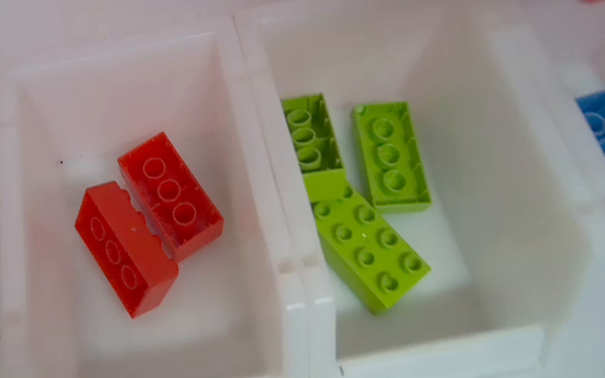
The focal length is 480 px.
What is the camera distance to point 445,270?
29.3 centimetres

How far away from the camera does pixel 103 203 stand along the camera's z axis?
0.235m

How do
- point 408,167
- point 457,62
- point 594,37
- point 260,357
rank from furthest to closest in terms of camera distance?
point 594,37
point 408,167
point 457,62
point 260,357

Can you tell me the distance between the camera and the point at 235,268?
269 millimetres

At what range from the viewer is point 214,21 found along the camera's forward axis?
0.796 ft

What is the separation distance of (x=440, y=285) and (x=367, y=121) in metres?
0.099

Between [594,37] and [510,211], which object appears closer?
[510,211]

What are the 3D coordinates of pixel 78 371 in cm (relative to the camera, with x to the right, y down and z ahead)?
(-11.7, 9.1, 22.5)

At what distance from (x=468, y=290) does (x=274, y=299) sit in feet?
0.440

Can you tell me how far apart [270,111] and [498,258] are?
135 mm

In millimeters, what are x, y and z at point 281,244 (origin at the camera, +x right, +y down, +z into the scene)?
(-10, 22, 198)

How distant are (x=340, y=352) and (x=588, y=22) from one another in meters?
0.273

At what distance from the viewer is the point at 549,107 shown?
0.248m

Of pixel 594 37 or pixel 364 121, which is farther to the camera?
pixel 594 37

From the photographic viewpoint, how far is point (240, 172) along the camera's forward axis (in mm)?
224

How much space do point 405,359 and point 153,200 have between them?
0.487ft

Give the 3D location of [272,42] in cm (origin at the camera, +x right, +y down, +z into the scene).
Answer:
(-1.8, -6.9, 25.6)

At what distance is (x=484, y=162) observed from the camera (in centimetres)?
27.2

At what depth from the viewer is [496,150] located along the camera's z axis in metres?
0.263

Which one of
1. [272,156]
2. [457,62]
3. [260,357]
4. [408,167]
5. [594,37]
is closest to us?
[272,156]

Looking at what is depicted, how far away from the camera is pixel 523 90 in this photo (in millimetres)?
250

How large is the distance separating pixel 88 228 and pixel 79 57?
84 mm
